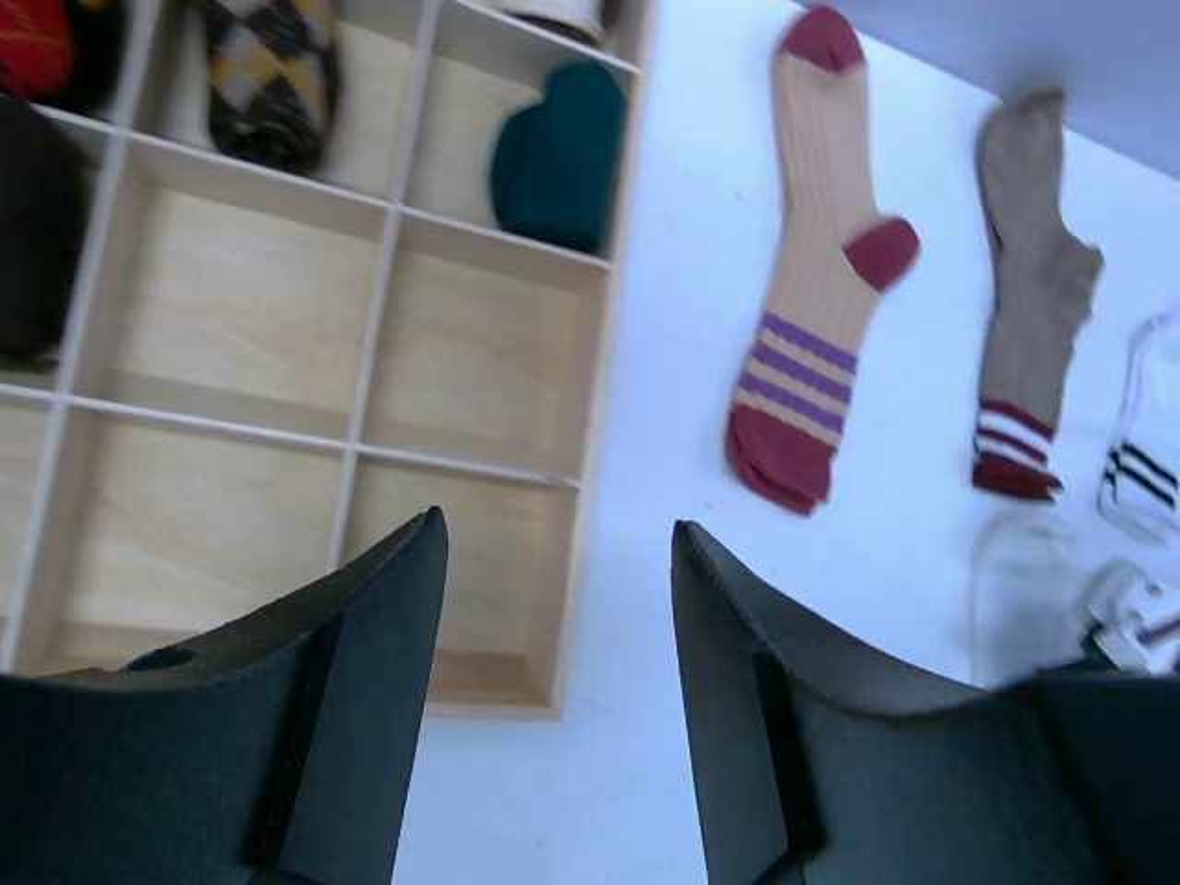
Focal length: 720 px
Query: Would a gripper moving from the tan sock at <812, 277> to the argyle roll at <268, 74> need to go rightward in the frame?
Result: No
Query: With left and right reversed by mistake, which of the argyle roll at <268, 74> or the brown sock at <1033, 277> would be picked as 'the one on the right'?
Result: The argyle roll
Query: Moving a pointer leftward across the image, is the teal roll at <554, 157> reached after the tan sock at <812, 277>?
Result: Yes
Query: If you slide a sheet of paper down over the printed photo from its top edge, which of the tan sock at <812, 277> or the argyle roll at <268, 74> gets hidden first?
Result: The argyle roll
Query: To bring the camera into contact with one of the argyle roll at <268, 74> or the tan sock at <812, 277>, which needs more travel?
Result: The tan sock
